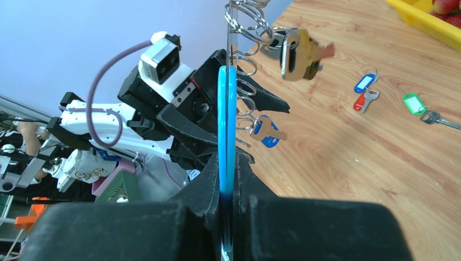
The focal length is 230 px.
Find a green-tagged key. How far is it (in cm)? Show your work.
Pixel: (413, 103)
Endpoints: (406, 94), (421, 114)
Size in pixels = sqrt((421 - 406)^2 + (114 - 94)^2) = 25 px
Actual size ≈ 4.5 cm
Depth = focal length * actual size / size in pixels = 230 * 4.5 / 25 = 41.4 cm
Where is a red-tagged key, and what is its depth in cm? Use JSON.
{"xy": [359, 103], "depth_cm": 47.5}
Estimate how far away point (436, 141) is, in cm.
37.1
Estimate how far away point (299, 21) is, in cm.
70.7
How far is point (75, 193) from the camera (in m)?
1.55
